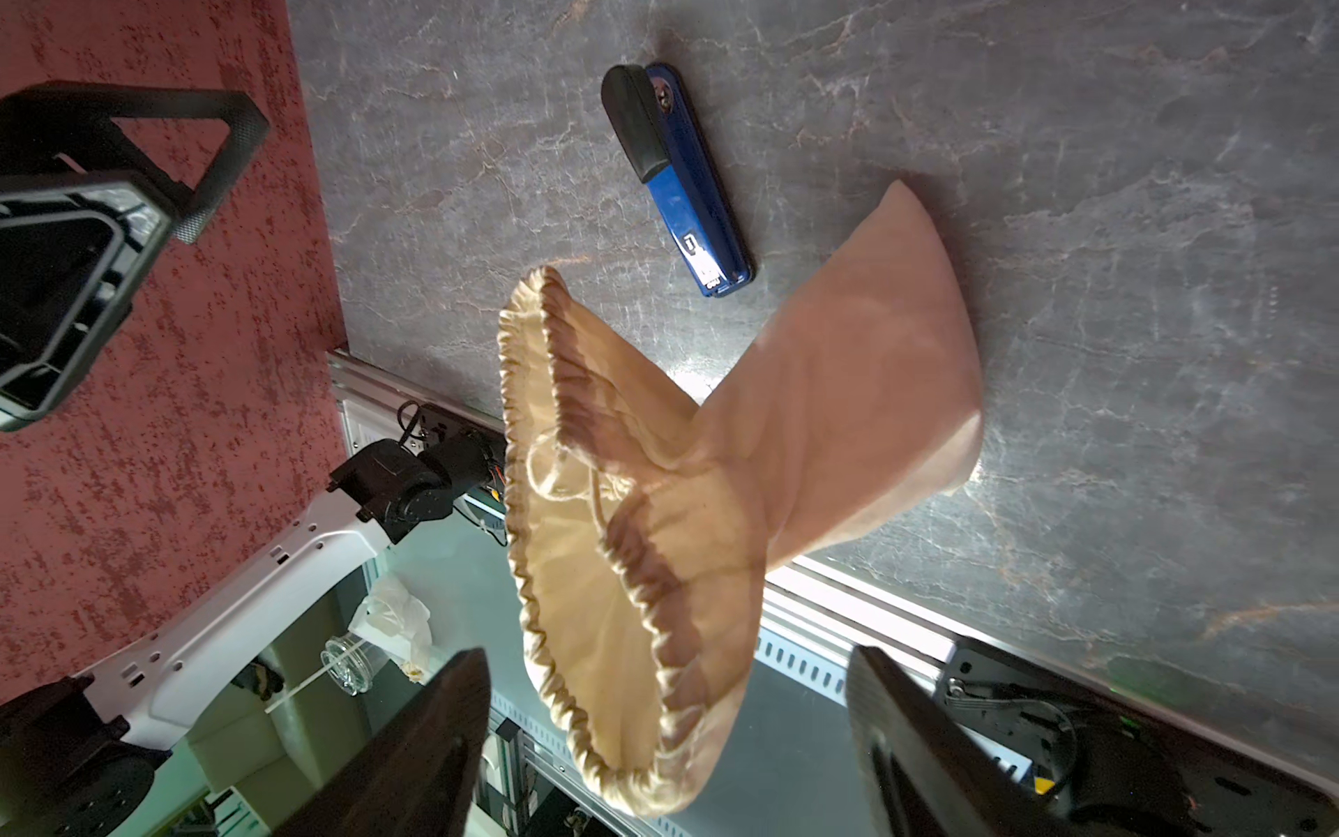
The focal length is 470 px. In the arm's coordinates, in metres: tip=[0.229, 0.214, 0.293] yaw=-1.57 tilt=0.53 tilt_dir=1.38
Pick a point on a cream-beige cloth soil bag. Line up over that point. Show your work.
Cream-beige cloth soil bag: pixel (667, 498)
Spot straight below the gripper: (685, 643)
Offset right in the image ≈ -0.019 m
Offset up in the image ≈ 0.015 m
Image right, in the arm's axes = (cos(yaw), sin(yaw)) = (cos(-1.57), sin(-1.57)) = (0.001, -1.000)
Image up, in the arm's axes = (-sin(yaw), cos(yaw)) = (1.000, 0.001)
Move = offset right × image right + offset up × image up = -0.019 × (0.001, -1.000) + 0.015 × (1.000, 0.001) = (0.015, 0.019) m
New position = tip + move = (0.229, 0.214) + (0.015, 0.019) = (0.244, 0.233) m
Length of the move = √(0.015² + 0.019²) = 0.024 m
Lined up before the move (within 0.02 m)? 0.024 ≥ 0.02, so no
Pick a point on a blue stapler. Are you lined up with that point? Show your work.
Blue stapler: pixel (644, 97)
Spot straight below the gripper: (685, 643)
Offset right in the image ≈ -0.145 m
Offset up in the image ≈ 0.144 m
Image right, in the arm's axes = (cos(yaw), sin(yaw)) = (cos(-1.57), sin(-1.57)) = (0.001, -1.000)
Image up, in the arm's axes = (-sin(yaw), cos(yaw)) = (1.000, 0.001)
Move = offset right × image right + offset up × image up = -0.145 × (0.001, -1.000) + 0.144 × (1.000, 0.001) = (0.144, 0.145) m
New position = tip + move = (0.229, 0.214) + (0.144, 0.145) = (0.373, 0.359) m
Length of the move = √(0.144² + 0.145²) = 0.204 m
Lined up (within 0.02 m)? 0.204 ≥ 0.02, so no
